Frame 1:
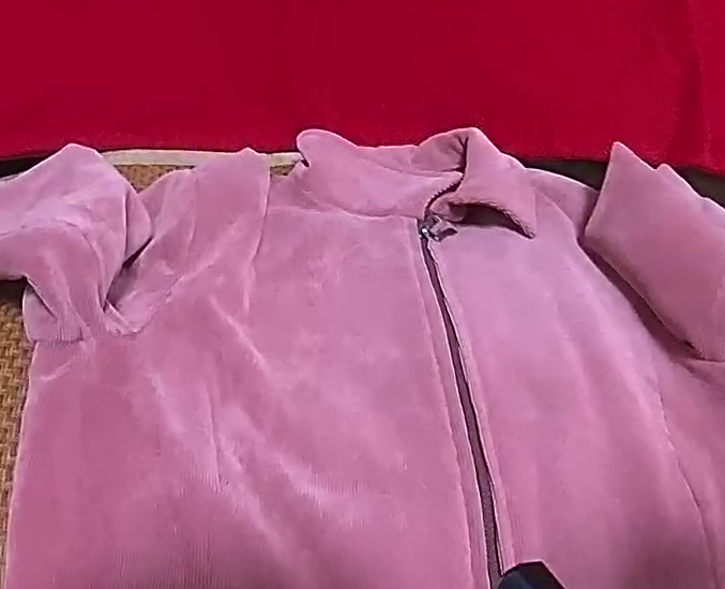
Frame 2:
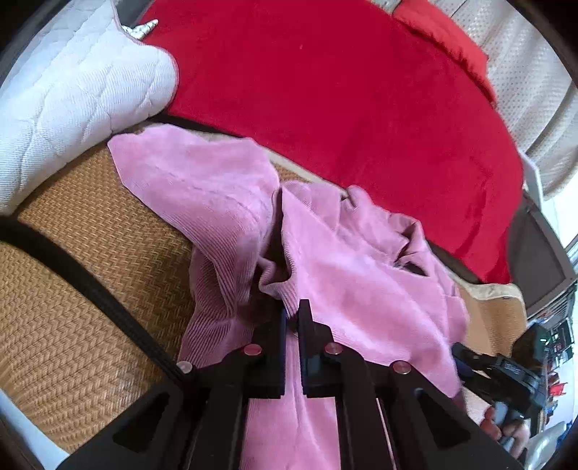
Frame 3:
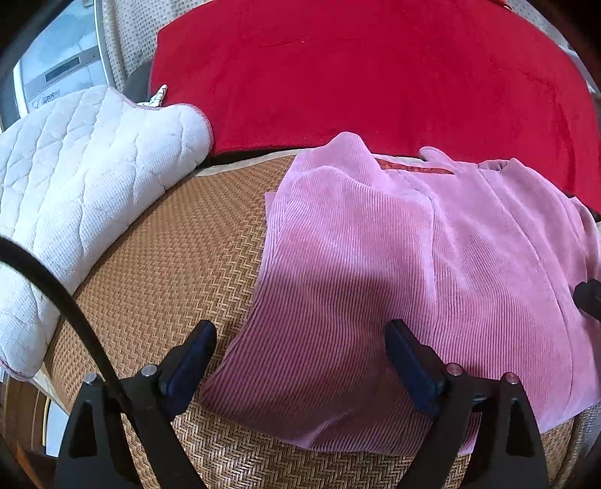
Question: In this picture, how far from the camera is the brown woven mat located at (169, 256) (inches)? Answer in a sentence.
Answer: The brown woven mat located at (169, 256) appears at a camera distance of 9.3 inches.

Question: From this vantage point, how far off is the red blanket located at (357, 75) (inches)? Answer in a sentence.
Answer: The depth of the red blanket located at (357, 75) is 11.6 inches.

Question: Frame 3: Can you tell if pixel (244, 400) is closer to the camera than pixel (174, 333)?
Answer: yep

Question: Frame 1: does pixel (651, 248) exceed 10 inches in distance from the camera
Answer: yep

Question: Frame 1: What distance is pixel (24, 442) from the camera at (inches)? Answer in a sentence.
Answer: Pixel (24, 442) appears at a camera distance of 10.3 inches.

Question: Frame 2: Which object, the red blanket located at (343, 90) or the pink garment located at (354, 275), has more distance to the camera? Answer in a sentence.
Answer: Out of the red blanket located at (343, 90) and the pink garment located at (354, 275), the one further from the camera is the red blanket.

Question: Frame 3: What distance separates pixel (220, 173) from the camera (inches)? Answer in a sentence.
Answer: The depth at pixel (220, 173) is 14.5 inches.

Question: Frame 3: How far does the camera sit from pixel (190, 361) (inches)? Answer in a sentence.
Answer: Relative to the camera, pixel (190, 361) sits at a depth of 3.2 inches.

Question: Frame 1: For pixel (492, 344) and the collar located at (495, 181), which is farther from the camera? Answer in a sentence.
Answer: Of pixel (492, 344) and the collar located at (495, 181), the one farther from the camera is the collar located at (495, 181).

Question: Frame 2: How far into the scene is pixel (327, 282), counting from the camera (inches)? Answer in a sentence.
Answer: Relative to the camera, pixel (327, 282) sits at a depth of 7.4 inches.

